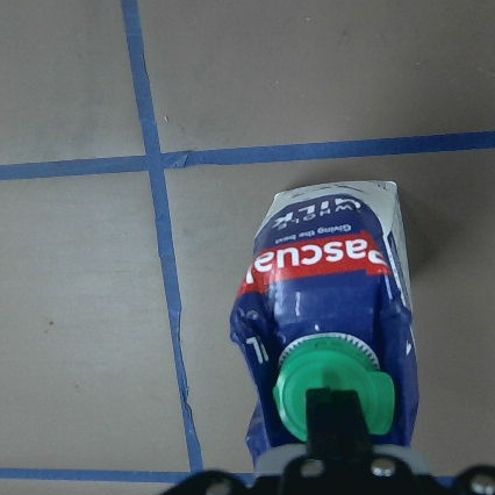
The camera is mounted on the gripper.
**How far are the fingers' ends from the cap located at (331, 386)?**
0.6 in

